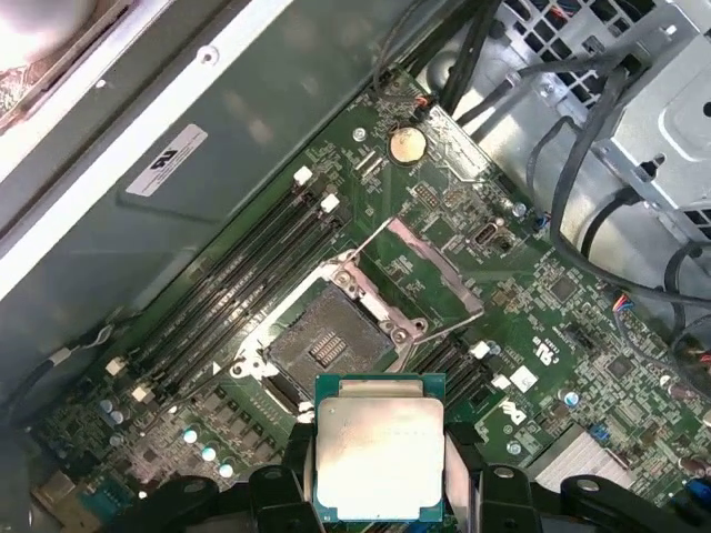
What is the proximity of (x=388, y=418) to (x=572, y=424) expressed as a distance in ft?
0.558

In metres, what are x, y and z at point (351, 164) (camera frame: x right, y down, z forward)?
(-0.001, -0.062, 0.253)

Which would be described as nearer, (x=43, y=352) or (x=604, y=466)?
(x=43, y=352)

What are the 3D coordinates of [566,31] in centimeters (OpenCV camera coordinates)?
(11.0, -12.5, 22.6)

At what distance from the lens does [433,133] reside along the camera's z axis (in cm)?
25.2

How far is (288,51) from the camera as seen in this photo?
145mm

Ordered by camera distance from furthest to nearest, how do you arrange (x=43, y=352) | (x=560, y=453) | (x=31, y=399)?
(x=560, y=453) → (x=31, y=399) → (x=43, y=352)

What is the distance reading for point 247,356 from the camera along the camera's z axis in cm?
25.7

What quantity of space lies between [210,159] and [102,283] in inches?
2.88

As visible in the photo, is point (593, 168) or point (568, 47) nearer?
point (568, 47)

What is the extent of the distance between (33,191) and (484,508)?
126mm

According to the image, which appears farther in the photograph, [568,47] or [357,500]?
[568,47]

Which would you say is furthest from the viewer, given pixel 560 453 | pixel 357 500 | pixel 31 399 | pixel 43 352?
pixel 560 453

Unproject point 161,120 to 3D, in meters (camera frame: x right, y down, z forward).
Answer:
(-0.046, -0.036, 0.104)

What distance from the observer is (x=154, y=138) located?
10.4 cm

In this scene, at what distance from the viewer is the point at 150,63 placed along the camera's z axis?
0.101m

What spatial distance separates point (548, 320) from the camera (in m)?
0.259

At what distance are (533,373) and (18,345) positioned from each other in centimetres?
25.6

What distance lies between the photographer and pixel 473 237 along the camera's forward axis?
24.4cm

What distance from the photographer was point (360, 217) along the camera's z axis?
25.5cm

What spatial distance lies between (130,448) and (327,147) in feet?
0.702

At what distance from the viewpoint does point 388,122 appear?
252mm

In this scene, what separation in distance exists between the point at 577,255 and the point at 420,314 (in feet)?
0.309
